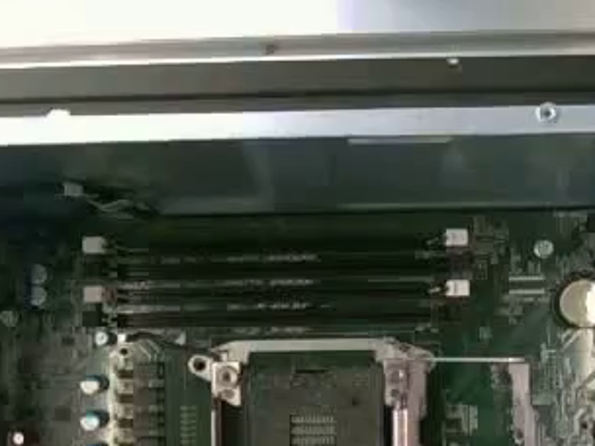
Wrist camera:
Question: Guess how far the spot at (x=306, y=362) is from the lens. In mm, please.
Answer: 320 mm

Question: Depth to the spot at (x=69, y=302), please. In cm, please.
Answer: 32.9 cm

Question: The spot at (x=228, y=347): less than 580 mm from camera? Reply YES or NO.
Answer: YES

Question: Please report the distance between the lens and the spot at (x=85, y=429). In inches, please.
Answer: 12.3 in

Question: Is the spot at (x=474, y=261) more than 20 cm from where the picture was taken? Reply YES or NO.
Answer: YES

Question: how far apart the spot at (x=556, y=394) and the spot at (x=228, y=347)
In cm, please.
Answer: 13.8 cm

